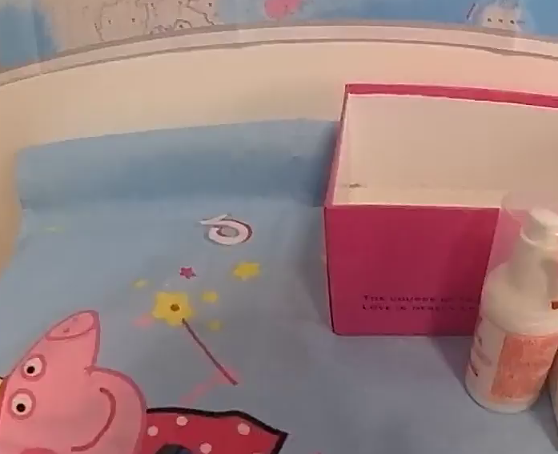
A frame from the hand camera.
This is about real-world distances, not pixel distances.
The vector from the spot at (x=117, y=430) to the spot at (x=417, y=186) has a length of 309 mm.
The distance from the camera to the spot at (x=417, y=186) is 419 mm.
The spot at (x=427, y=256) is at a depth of 251 mm.
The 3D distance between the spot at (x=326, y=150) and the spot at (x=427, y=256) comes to 209 mm.
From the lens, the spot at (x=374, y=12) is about 395 mm away.
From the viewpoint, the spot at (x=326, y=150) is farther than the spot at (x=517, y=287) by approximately 242 mm.
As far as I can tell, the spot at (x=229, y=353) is 293 mm from the camera.
